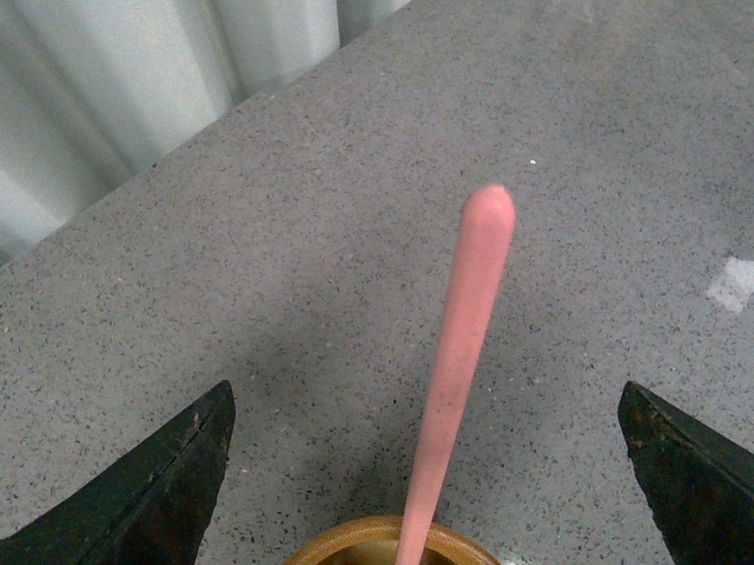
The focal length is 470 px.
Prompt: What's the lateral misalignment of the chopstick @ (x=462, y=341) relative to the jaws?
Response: About 7 millimetres to the right, I think.

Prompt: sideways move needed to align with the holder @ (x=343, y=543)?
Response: 17 millimetres to the left to line up with the holder @ (x=343, y=543).

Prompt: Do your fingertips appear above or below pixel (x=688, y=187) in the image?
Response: The fingertips appear below pixel (x=688, y=187) in the image.

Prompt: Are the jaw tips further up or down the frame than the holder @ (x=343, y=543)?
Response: In the frame, the jaw tips appear further up.

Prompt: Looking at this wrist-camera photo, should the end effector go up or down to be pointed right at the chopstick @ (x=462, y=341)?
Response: Camera frame says up.

